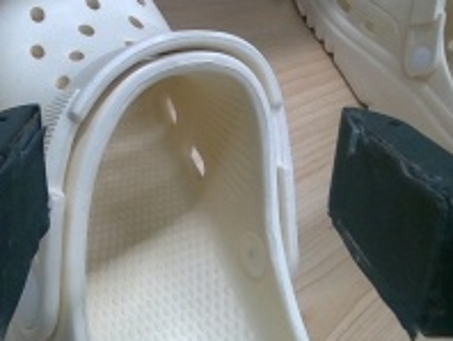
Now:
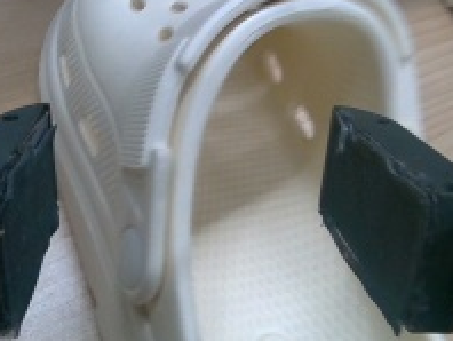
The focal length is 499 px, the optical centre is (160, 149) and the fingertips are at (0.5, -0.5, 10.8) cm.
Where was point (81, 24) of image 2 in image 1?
out of view
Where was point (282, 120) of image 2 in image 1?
[178, 158]
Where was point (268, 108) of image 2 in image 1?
[166, 147]
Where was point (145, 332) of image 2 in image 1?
out of view
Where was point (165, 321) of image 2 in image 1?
out of view
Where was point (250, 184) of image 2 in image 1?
[148, 220]
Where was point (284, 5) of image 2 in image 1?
[171, 58]
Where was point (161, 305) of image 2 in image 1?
out of view
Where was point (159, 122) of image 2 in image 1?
[53, 168]
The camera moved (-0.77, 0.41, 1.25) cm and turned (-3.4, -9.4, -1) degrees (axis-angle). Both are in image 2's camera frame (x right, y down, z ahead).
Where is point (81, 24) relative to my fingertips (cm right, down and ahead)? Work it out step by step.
Match in image 1: out of view, so can't triangulate
Depth ≈ 18.1 cm
Right of the camera = (x - centre x) × depth / focal length = (81 - 160) × 18.1 / 499 = -2.9 cm
Down from the camera = (y - centre y) × depth / focal length = (24 - 149) × 18.1 / 499 = -4.5 cm
Offset = (right, down, depth) - fingertips = (-2.9, -4.5, 18.1) - (0.5, -0.5, 10.8) = (-3.4, -4.0, 7.3) cm
Between the fingers? no
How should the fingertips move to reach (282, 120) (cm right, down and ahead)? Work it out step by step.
Match in image 1: (178, 158)
Lens distortion: small
Corrected for the turn = (178, 158) rotated by (3.4, 9.4, 1) degrees = (261, 129)
Disparity in x = 261 - 282 = -21 px
Pixels from centre = 261 - 160 = 101 px
Depth = (focal length × move right - pixels from centre × move ahead) / disparity = (499 × (-0.77) - 101 × 1.25) / (-21) = (-384.23 - 126.25) / (-21) = -510.48 / (-21) = 24.3 cm
Right of the camera = (x - centre x) × depth / focal length = (282 - 160) × 24.3 / 499 = 5.9 cm
Down from the camera = (y - centre y) × depth / focal length = (120 - 149) × 24.3 / 499 = -1.4 cm
Offset = (right, down, depth) - fingertips = (5.9, -1.4, 24.3) - (0.5, -0.5, 10.8) = (5.4, -0.9, 13.5) cm
Between the fingers? no
